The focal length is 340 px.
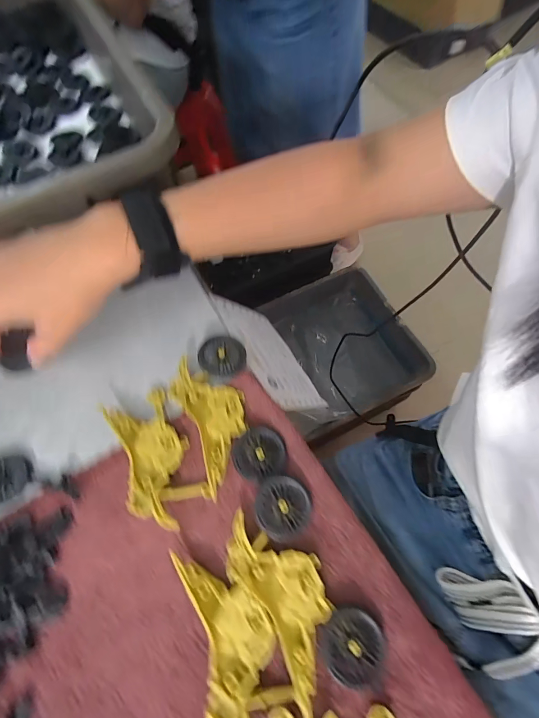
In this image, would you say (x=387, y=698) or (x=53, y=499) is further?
(x=53, y=499)

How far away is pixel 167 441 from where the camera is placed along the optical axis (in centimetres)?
25.3

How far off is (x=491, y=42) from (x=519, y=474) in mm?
2602

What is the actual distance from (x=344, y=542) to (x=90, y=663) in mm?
171

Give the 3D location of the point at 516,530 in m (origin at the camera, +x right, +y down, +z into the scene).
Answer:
(0.182, 0.127, 0.255)

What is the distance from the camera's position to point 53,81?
452mm

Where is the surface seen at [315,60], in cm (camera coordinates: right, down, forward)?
(9.1, -59.1, 68.1)

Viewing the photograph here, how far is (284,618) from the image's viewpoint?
207 mm

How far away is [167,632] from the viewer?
8.42 inches

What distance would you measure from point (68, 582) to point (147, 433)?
0.10 m

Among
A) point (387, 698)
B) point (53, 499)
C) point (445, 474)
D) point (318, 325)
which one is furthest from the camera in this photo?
point (318, 325)

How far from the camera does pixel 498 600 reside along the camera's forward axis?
30.0 centimetres

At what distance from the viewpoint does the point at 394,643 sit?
205mm

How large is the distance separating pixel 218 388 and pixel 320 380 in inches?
28.15

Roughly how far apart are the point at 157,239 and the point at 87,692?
0.28 meters

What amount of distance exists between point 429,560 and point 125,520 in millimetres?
300

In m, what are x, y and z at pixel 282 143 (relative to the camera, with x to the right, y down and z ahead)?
(0.034, -0.545, 0.872)

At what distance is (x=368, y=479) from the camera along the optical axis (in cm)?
42.3

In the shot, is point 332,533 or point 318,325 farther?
point 318,325

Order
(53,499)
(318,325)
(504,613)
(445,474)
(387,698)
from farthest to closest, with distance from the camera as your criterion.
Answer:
(318,325) > (445,474) > (504,613) > (53,499) > (387,698)

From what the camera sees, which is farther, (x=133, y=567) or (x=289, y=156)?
(x=289, y=156)

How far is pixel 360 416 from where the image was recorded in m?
0.79

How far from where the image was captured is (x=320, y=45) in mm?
656
